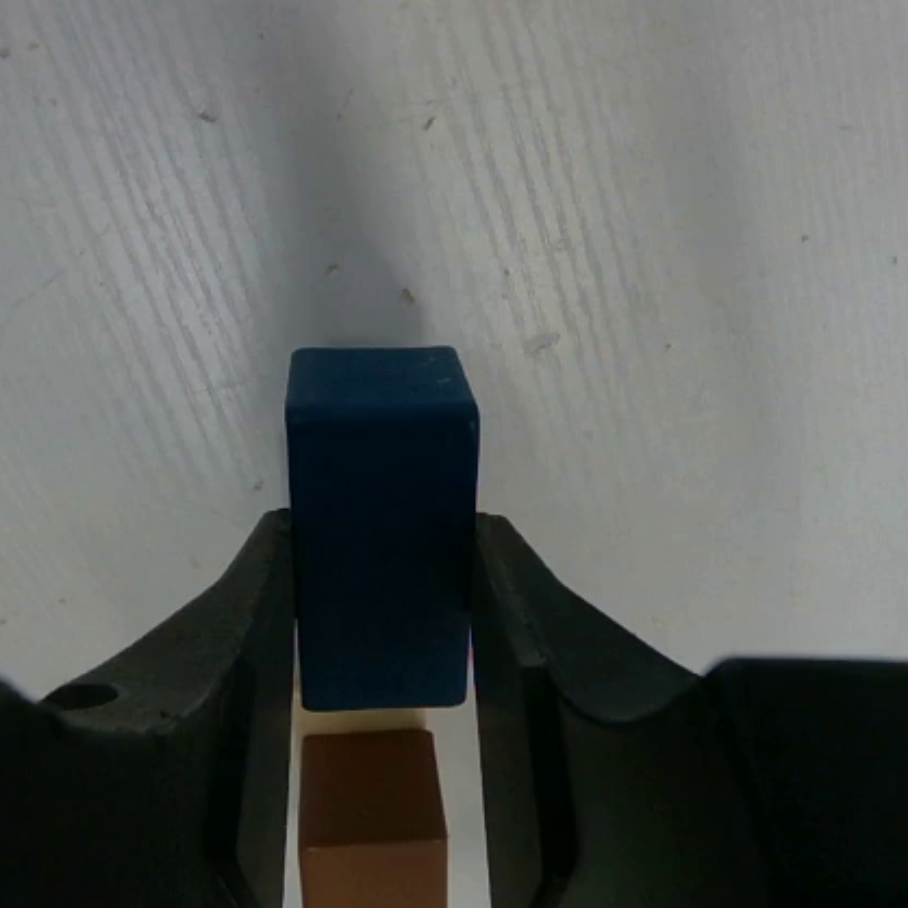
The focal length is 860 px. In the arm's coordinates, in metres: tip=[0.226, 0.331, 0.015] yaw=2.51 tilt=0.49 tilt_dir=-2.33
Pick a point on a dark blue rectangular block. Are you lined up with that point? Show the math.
Dark blue rectangular block: pixel (381, 515)
Going straight down, the gripper lands at: (393, 502)
Gap right in the image ≈ -0.003 m
Gap up in the image ≈ 0.007 m
Image right, in the arm's axes = (cos(yaw), sin(yaw)) = (cos(2.51), sin(2.51)) = (-0.807, 0.590)
Image up, in the arm's axes = (-sin(yaw), cos(yaw)) = (-0.590, -0.807)
Move = gap right * image right + gap up * image up = -0.003 * (-0.807, 0.590) + 0.007 * (-0.590, -0.807) = (-0.002, -0.007) m
Target = tip + move = (0.226, 0.331) + (-0.002, -0.007) = (0.224, 0.324) m
Distance to move = sqrt((-0.002)^2 + (-0.007)^2) = 0.007 m
Lined up (within 0.02 m)? 0.007 < 0.02, so yes
